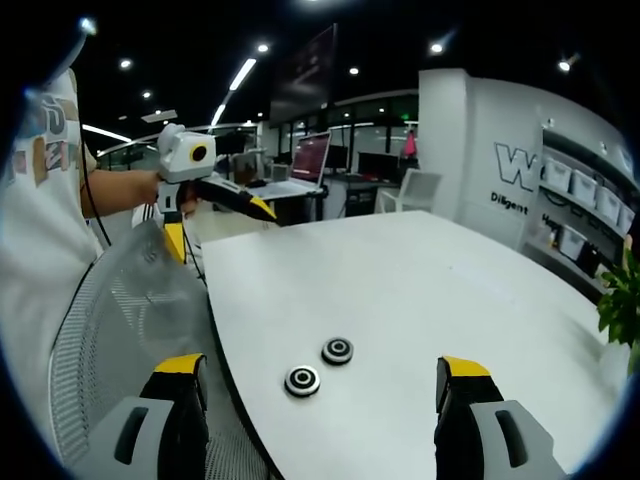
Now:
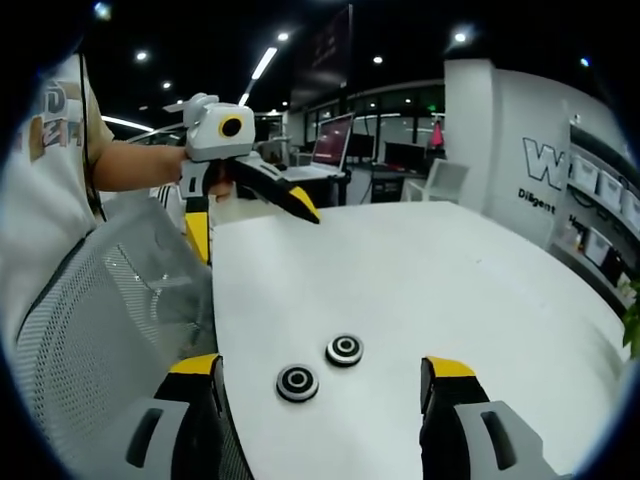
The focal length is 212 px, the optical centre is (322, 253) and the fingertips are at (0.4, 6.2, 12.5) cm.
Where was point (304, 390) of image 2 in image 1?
[308, 386]
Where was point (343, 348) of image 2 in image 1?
[336, 349]
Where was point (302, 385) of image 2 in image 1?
[307, 382]
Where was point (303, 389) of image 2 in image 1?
[308, 386]
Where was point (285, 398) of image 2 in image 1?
[292, 394]
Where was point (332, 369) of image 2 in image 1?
[328, 367]
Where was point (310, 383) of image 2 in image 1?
[313, 380]
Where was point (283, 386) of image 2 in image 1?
[291, 383]
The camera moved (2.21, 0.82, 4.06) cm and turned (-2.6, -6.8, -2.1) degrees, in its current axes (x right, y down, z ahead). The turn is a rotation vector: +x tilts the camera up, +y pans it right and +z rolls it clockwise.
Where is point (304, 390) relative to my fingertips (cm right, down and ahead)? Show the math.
In image 1: (308, 386)
Lens distortion: large, but it mostly cancels out here
With the camera's turn undone = (308, 386) rotated by (2.6, 6.8, 2.1) degrees = (329, 373)
Parallax in x = 329 − 304 = 25 px
Pixels from centre = 329 − 322 = 7 px
Depth = (focal length × move right − pixels from centre × move ahead) / parallax = (212 × 2.21 − 7 × 4.06) / 25 = (468.52 − 28.42) / 25 = 440.1 / 25 = 17.6 cm
Right of the camera ≈ -1.8 cm
Down from the camera ≈ 13.4 cm
From the fingertips = (right, down, depth) − fingertips = (-1.8, 13.4, 17.6) − (0.4, 6.2, 12.5) = (-2.2, 7.2, 5.1) cm
Would closing now pinch that exact spot? no
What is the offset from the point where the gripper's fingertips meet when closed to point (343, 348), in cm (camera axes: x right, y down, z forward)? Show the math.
In image 1: (336, 349)
Lens distortion: too large to triangulate
Estimated depth ≈ 22.0 cm
Right of the camera ≈ 2.3 cm
Down from the camera ≈ 10.6 cm
From the fingertips = (right, down, depth) − fingertips = (2.3, 10.6, 22.0) − (0.4, 6.2, 12.5) = (1.9, 4.4, 9.5) cm
Would closing now pinch that exact spot? no
